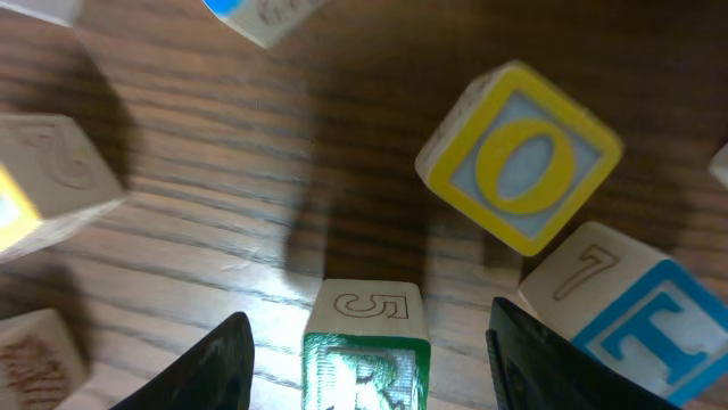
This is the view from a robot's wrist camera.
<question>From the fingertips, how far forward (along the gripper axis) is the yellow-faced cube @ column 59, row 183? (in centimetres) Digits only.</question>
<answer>1.4</answer>
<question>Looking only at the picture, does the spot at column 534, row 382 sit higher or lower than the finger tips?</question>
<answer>lower</answer>
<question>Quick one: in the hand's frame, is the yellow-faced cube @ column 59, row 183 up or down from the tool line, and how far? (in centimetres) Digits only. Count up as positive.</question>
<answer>3.7</answer>
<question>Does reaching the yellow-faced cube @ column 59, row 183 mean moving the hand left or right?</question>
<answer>left</answer>
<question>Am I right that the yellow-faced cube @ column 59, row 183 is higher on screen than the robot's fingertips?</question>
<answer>yes</answer>
